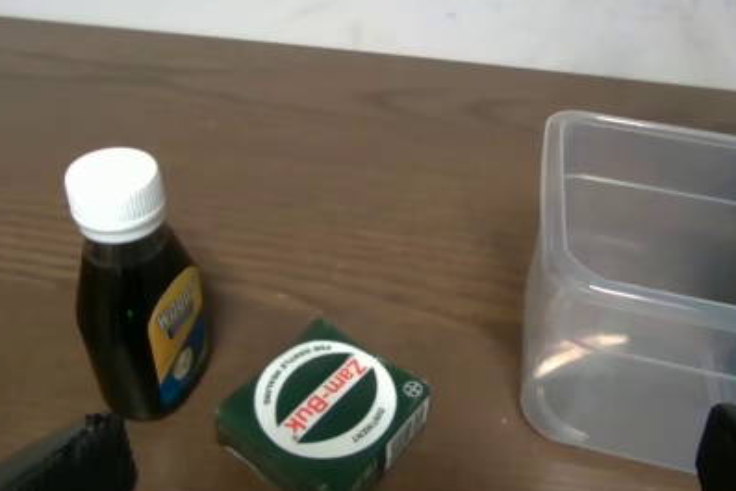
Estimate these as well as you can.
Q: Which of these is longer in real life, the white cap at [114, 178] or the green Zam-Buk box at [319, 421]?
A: the green Zam-Buk box
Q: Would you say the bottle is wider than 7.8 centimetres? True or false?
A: false
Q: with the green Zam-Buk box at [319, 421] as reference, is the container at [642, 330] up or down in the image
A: up
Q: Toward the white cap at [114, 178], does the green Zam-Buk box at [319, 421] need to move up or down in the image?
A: up
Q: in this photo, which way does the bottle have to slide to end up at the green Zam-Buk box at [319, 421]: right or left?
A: right
